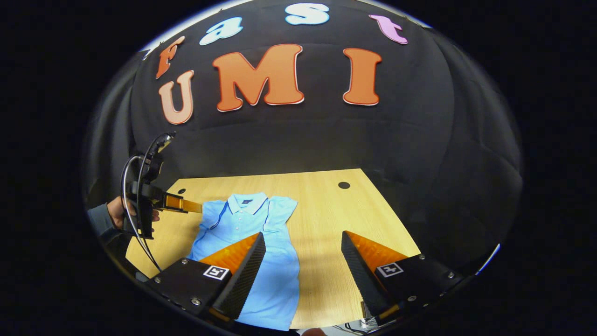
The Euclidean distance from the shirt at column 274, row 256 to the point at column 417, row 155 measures 30.1 in.
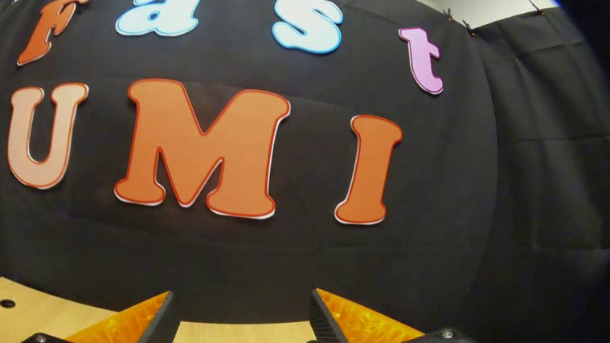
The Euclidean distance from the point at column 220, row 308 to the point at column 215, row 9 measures 33.3 in.
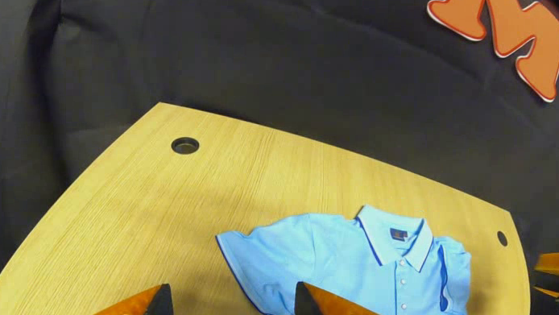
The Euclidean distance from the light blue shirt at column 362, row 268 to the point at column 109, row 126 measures 25.3 in.
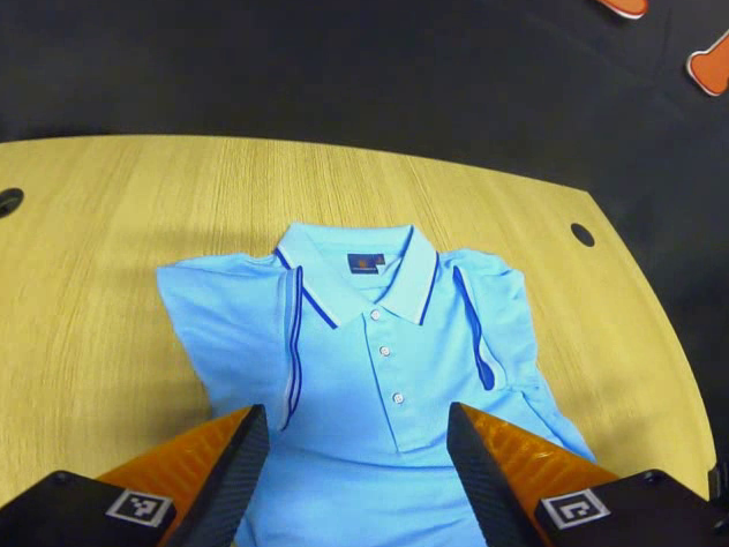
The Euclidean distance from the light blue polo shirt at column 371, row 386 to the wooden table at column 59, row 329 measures 11.2 in.
